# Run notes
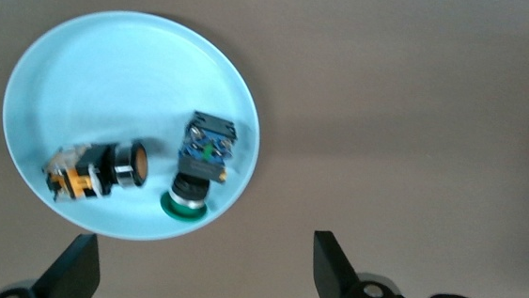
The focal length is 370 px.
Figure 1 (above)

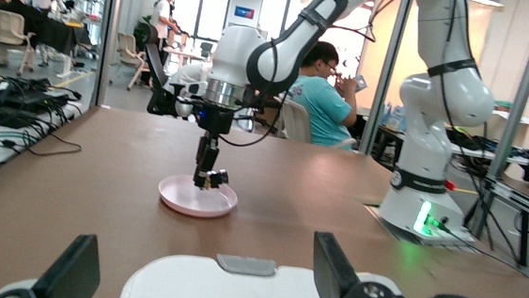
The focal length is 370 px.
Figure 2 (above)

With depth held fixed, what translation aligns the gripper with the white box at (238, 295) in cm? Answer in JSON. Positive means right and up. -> {"right_cm": 2, "up_cm": -13}
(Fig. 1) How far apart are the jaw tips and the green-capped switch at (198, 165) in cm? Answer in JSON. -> {"value_cm": 10}
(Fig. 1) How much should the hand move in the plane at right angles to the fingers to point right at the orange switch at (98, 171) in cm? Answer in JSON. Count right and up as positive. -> {"right_cm": -8, "up_cm": 1}
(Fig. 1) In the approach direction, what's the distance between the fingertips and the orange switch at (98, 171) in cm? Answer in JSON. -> {"value_cm": 9}
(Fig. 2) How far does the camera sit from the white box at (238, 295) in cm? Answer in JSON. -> {"value_cm": 34}
